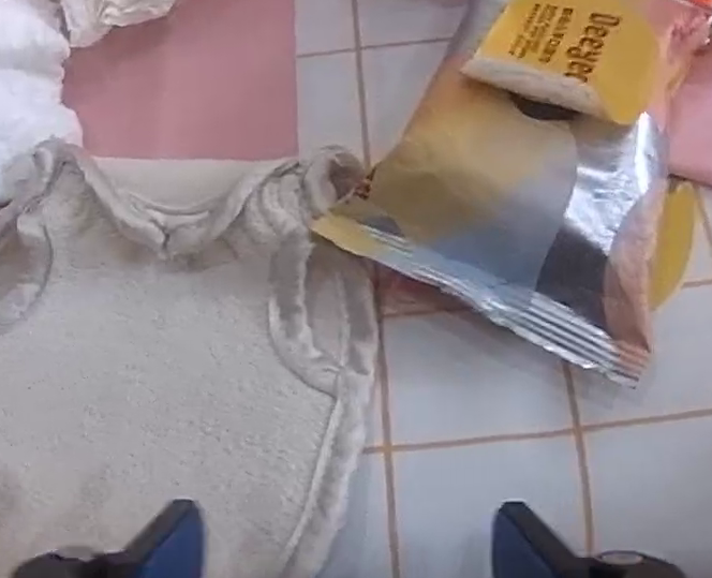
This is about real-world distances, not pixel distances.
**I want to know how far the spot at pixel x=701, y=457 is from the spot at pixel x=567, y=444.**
3.6 centimeters

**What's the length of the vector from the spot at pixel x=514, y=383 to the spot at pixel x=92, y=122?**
16.2 centimeters

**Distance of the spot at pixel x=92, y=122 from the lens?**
25.8 centimeters

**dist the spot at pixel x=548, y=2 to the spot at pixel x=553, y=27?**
1.0 centimeters

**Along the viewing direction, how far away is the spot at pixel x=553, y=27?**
20.2 centimeters

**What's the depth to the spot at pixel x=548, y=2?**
20.8 centimeters

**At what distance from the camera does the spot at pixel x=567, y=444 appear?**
19.6 centimeters

